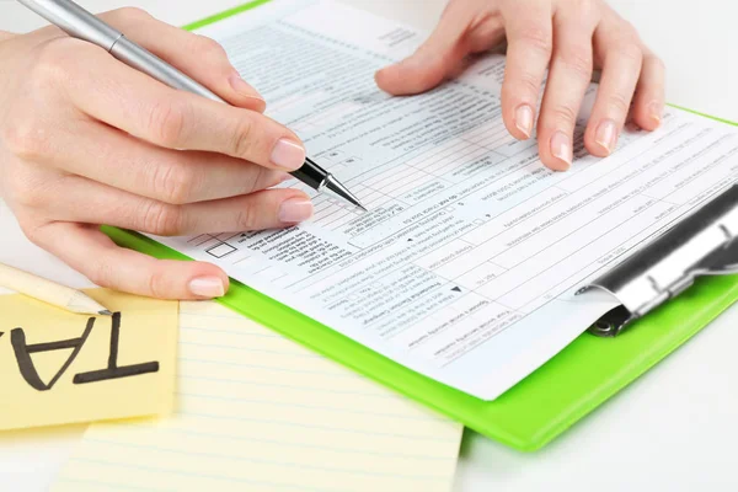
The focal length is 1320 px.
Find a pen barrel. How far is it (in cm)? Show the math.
Position in the image: (158, 68)
Edges: (113, 44), (224, 102)
Size in the image = sqrt((224 - 113)**2 + (102 - 44)**2) = 125 px
Real size ~ 4.1 cm
Distance = focal length * real size / size in the image = 1320 * 4.1 / 125 = 43.3 cm
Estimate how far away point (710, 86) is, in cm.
57.1
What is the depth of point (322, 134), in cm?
52.7
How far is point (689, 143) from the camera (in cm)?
50.7
